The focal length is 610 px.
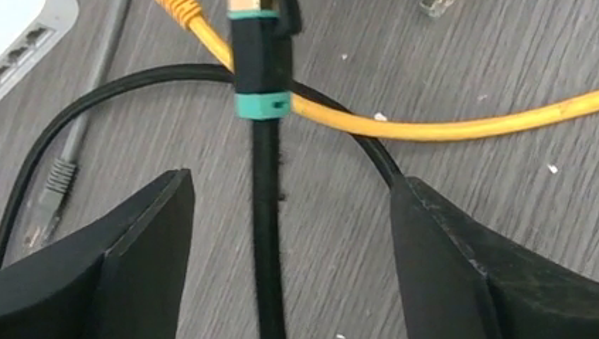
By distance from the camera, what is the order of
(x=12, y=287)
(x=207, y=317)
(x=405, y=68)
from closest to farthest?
(x=12, y=287) < (x=405, y=68) < (x=207, y=317)

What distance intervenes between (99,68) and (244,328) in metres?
0.136

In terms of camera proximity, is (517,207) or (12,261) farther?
(12,261)

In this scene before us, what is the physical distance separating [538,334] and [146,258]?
0.228 ft

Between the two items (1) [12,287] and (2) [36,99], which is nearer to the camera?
(1) [12,287]

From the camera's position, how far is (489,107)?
210mm

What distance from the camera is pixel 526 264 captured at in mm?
91

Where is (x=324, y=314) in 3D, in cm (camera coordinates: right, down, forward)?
(0.9, 5.3, 23.0)

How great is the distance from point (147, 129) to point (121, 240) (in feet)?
0.589

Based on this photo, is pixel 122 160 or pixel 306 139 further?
pixel 122 160

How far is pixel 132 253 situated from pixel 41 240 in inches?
8.34

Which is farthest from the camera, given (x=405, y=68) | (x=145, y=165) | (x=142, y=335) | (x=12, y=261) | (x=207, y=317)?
(x=12, y=261)

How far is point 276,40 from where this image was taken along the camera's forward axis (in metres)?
0.126

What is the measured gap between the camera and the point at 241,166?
25.2 cm

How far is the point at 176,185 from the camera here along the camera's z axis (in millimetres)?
136

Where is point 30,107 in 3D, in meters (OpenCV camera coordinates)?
(-0.137, -0.032, 0.309)

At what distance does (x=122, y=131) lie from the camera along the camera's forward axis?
0.281 meters

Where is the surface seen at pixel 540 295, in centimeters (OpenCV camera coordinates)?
(3.0, 1.5, 7.7)

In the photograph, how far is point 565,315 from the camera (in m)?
0.065

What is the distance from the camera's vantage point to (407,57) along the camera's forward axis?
0.737ft

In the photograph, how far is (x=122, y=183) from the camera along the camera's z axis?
0.912 feet

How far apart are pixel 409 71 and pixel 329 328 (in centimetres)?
9.9

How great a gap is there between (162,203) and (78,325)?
1.82 inches
